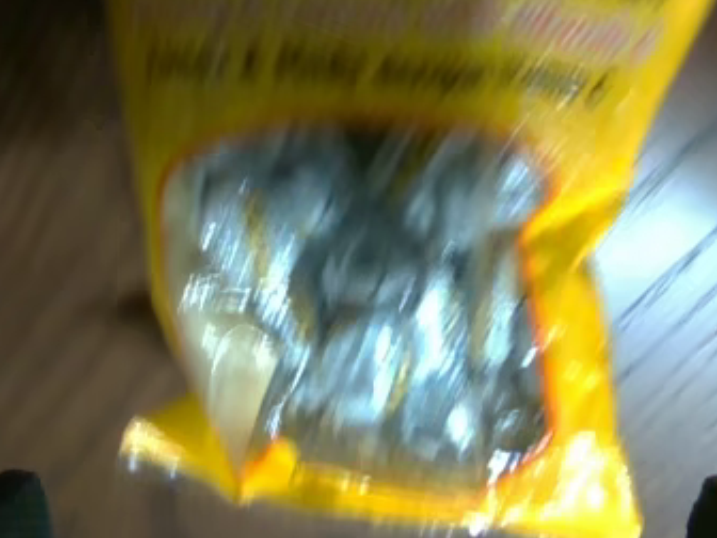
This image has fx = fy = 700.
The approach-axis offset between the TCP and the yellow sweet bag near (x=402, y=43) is 3.1 centimetres.
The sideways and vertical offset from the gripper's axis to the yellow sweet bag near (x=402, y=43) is 0.7 centimetres to the right and 5.7 centimetres up.
